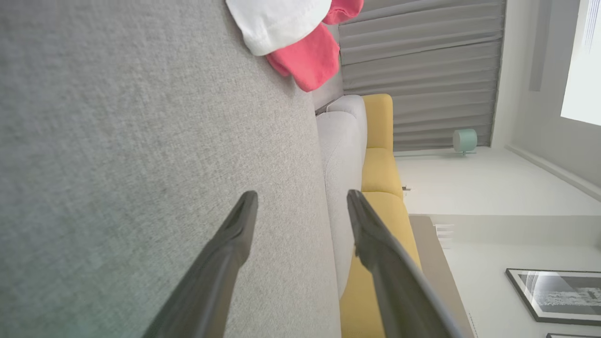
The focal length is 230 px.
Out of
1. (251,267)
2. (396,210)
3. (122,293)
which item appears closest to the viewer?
(122,293)

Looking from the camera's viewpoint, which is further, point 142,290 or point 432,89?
point 432,89

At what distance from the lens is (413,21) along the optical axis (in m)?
3.010

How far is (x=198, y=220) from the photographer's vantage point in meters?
0.124

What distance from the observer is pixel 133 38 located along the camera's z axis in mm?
92

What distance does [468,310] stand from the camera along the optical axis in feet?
4.536

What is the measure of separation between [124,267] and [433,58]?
156.33 inches

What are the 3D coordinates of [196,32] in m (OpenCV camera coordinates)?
(-0.057, -0.082, 0.124)

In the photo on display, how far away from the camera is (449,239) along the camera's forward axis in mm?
1944

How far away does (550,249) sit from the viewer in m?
1.705

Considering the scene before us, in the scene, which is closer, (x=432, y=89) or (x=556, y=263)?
(x=556, y=263)

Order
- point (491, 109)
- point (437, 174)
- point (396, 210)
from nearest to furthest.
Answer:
point (396, 210) → point (437, 174) → point (491, 109)

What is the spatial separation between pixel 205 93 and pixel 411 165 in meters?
3.307

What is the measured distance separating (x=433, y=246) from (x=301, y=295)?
1.652m

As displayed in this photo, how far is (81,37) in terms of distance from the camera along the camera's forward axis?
0.248ft

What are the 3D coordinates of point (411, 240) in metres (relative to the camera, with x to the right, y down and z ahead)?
(0.612, 0.336, 1.267)

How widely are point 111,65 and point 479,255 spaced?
2343mm

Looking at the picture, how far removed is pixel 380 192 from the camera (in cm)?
175.0

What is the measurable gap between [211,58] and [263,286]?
0.165 meters

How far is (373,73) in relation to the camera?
339.7 cm

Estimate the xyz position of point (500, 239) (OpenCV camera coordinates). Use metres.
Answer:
(1.650, 0.493, 1.844)

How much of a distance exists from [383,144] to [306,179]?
2748 millimetres

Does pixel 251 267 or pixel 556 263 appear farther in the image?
pixel 556 263
